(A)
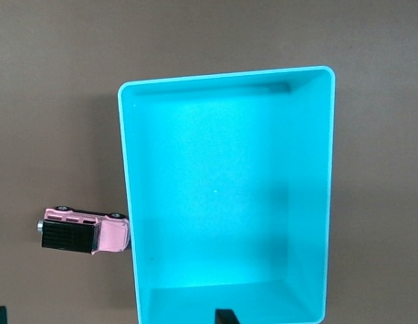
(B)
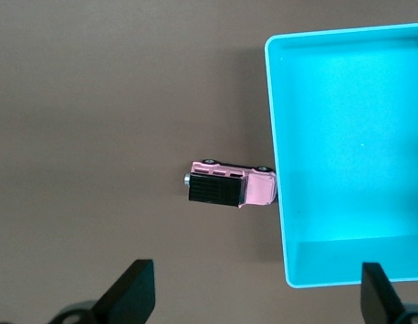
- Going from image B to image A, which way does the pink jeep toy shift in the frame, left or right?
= left
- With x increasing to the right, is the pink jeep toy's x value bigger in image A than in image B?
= no
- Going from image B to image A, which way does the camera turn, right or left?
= right
